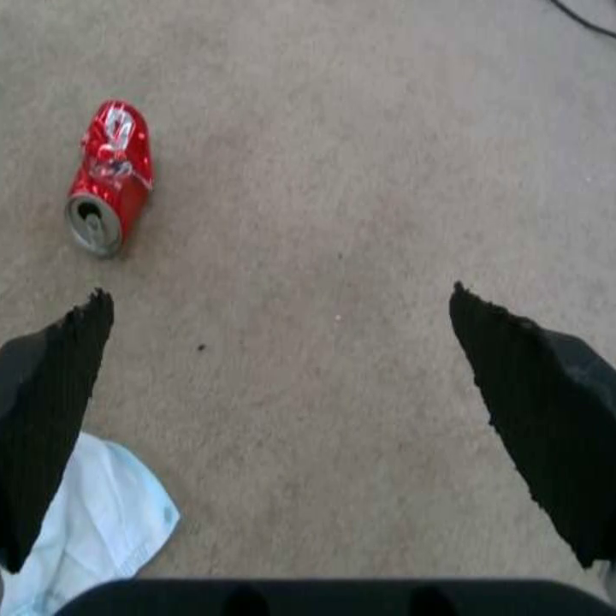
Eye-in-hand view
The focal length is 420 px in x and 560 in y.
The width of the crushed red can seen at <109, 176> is 0.074 metres.
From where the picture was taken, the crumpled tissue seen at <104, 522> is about 0.272 metres away.
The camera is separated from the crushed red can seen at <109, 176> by 0.394 metres.
